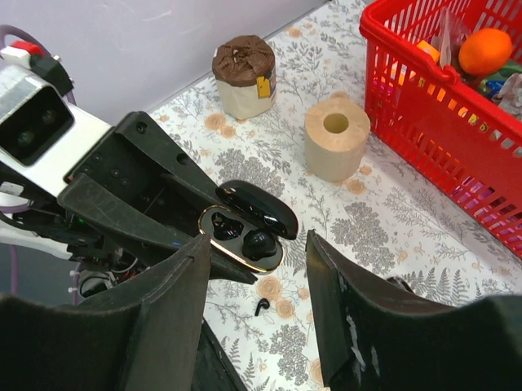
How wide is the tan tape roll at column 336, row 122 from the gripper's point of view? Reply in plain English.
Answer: The width of the tan tape roll at column 336, row 122 is 0.096 m.
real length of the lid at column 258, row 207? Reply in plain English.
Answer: Judging from the image, the lid at column 258, row 207 is about 0.051 m long.
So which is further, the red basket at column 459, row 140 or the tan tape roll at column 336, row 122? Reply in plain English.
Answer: Of the red basket at column 459, row 140 and the tan tape roll at column 336, row 122, the camera is farther from the tan tape roll.
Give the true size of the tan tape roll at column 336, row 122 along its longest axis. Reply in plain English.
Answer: Judging from the image, the tan tape roll at column 336, row 122 is about 0.144 m long.
